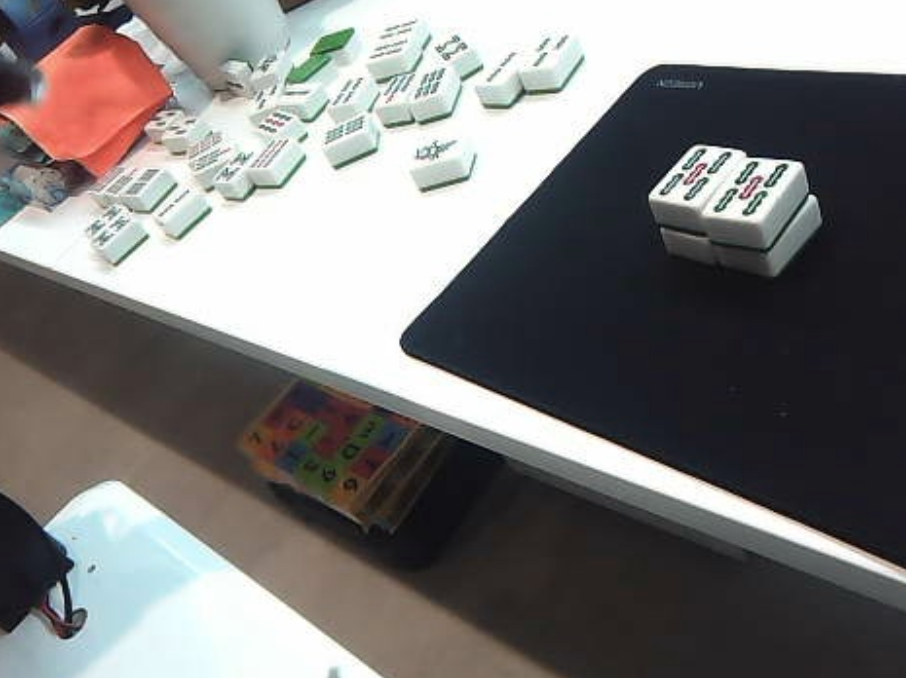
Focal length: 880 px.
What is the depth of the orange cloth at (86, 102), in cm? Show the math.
Actual size: about 16.3 cm
Endpoints: (45, 153), (137, 42)
Size in the image = sqrt((137 - 45)^2 + (153 - 42)^2) = 144 px
Depth = focal length * actual size / size in the image = 880 * 16.3 / 144 = 99.6 cm
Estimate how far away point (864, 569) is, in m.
0.340
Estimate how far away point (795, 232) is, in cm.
44.3
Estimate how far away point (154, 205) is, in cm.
85.7
